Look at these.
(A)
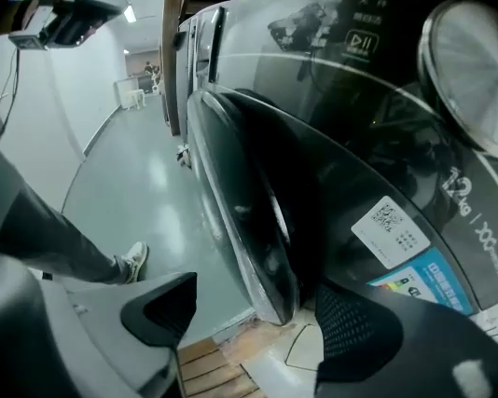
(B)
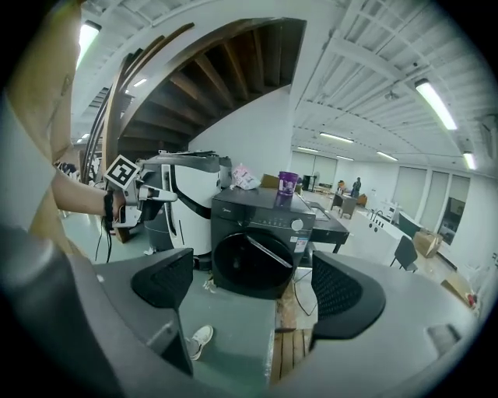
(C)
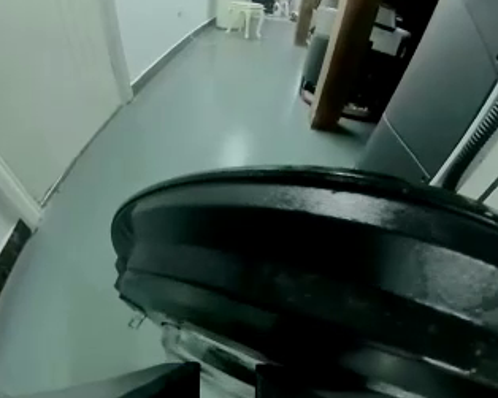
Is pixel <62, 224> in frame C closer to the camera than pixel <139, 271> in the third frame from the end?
no
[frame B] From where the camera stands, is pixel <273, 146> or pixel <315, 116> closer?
pixel <273, 146>
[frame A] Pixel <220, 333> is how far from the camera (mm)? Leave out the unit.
461
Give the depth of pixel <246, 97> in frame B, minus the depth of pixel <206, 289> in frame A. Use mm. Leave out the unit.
940
